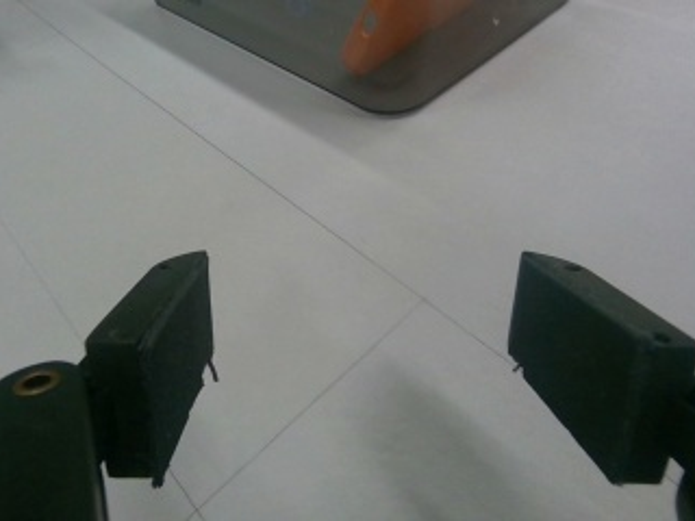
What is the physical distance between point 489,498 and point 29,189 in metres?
0.22

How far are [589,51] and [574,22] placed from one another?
29 mm

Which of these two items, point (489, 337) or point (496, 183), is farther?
point (496, 183)

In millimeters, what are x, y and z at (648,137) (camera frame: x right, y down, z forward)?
(125, -51, 203)

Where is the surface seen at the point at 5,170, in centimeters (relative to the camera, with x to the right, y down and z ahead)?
(-16.7, -4.4, 21.8)

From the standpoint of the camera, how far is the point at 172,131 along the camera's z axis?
0.23 m

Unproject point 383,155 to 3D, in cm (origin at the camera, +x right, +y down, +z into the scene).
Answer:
(1.5, -4.6, 20.7)

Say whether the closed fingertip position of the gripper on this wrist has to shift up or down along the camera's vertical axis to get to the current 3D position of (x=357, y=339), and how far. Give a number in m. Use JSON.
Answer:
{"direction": "down", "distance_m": 0.019}

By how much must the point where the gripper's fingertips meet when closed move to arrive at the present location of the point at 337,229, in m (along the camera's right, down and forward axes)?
(-0.006, -0.019, 0.071)

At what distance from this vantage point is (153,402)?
67mm

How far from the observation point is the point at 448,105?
22.4cm

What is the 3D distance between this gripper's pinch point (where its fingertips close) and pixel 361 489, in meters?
0.06

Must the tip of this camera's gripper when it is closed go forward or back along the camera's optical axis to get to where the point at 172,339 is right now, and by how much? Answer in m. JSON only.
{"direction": "back", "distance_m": 0.038}

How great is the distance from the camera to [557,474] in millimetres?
127

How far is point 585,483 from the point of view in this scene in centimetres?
12.6

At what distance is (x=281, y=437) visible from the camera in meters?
0.14

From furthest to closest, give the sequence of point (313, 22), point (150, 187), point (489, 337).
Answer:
point (313, 22)
point (150, 187)
point (489, 337)

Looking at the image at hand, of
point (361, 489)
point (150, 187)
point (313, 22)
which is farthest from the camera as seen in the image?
point (313, 22)

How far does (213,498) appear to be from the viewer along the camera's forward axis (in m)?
0.13

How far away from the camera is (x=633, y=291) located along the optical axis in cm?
15.9

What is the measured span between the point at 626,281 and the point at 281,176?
0.14 meters

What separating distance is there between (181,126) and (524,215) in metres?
0.17

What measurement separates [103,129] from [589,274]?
0.768 feet

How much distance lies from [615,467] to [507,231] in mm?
112

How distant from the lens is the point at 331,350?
0.15 meters

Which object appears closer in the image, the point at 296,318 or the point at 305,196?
the point at 296,318
